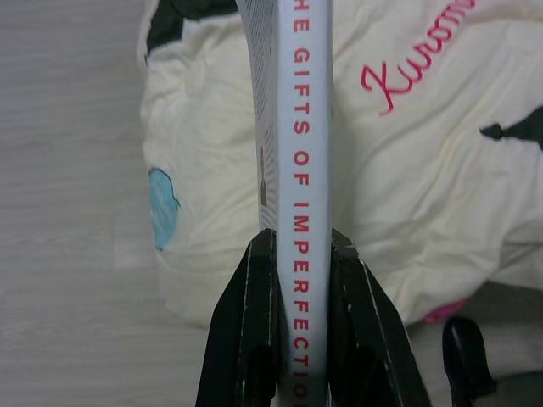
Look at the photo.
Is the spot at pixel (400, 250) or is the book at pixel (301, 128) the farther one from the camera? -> That would be the spot at pixel (400, 250).
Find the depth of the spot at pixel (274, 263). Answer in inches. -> 3.1 inches or so.
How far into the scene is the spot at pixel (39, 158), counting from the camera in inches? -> Close to 32.7 inches.
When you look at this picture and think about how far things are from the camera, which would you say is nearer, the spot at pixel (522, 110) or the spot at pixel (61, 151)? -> The spot at pixel (522, 110), I think.
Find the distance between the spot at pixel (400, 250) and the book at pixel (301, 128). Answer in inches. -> Approximately 8.1 inches.
